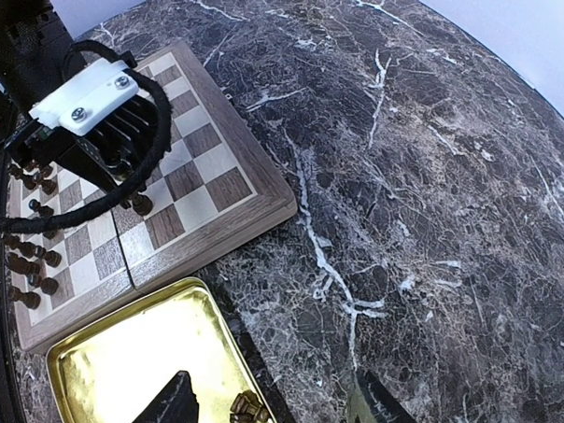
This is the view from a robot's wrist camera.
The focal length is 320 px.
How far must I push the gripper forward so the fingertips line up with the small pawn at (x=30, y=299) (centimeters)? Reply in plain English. The small pawn at (x=30, y=299) is 11.3cm ahead.
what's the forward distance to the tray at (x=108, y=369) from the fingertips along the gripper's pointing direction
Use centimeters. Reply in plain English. About 8.9cm, forward only.
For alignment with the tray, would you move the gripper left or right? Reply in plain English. Confirmed: left.
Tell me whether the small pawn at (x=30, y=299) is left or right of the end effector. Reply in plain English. The answer is left.
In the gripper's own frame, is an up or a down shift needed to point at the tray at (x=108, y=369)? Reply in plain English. You'd move down.
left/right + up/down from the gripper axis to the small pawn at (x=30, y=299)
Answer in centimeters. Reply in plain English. Move 21.8cm left and 7.1cm down.
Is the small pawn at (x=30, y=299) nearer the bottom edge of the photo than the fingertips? No.
